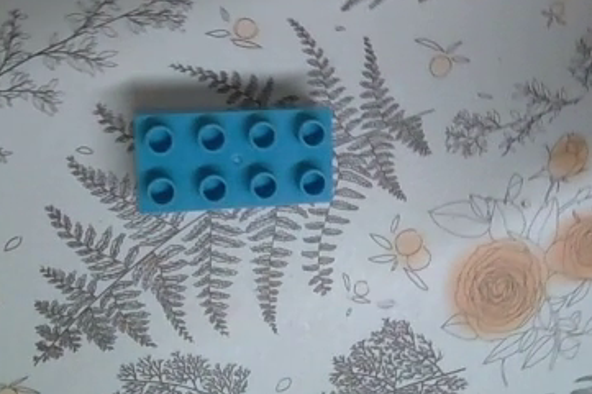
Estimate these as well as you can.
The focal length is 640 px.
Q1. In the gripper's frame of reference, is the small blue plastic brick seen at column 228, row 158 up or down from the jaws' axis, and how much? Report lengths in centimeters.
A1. The TCP, moving up or down in the tool frame to center on the small blue plastic brick seen at column 228, row 158, needs to go 3 cm down.

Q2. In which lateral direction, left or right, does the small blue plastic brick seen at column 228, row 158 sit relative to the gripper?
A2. Measured against the claw, the small blue plastic brick seen at column 228, row 158 lies left.

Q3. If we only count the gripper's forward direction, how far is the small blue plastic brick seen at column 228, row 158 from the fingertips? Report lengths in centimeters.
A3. The remaining forward travel before the fingers are even with the small blue plastic brick seen at column 228, row 158 is 11 cm.

